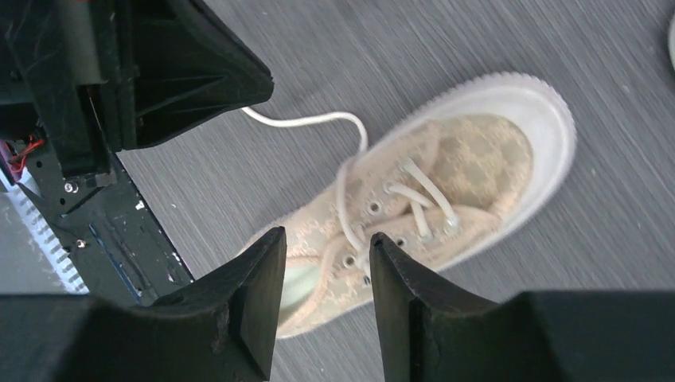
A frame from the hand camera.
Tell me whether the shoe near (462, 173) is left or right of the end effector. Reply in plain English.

Looks like right.

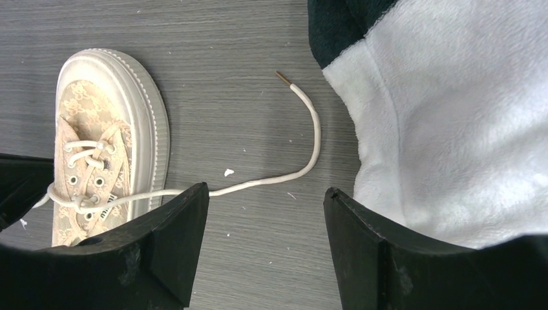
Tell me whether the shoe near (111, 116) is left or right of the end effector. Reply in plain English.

Looks like left.

